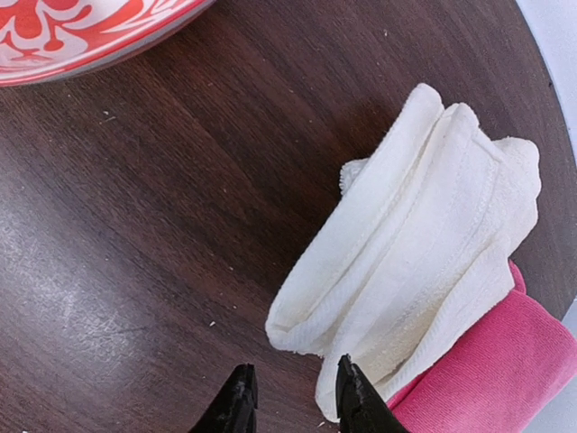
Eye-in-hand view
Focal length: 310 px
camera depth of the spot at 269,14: 11 centimetres
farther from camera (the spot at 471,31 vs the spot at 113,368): the spot at 471,31
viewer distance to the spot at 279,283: 13 centimetres
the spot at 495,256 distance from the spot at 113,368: 18 centimetres
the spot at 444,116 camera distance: 10 centimetres
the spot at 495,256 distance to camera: 10 centimetres
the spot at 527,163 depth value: 11 centimetres
